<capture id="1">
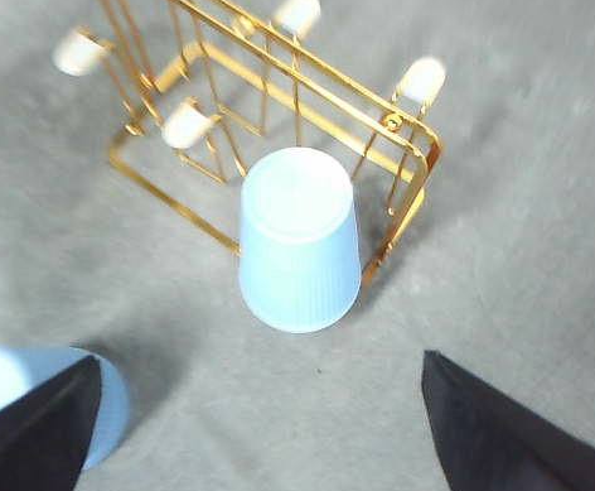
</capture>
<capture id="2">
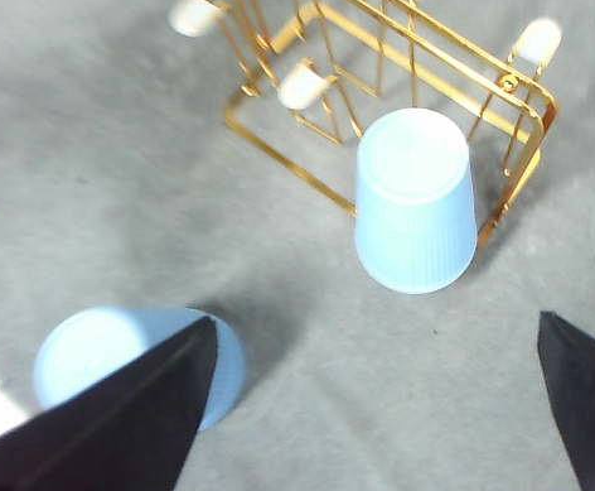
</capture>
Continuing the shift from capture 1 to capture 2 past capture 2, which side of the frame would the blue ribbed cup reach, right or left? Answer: right
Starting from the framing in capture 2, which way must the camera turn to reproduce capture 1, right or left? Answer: right
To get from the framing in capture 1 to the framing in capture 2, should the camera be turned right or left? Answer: left
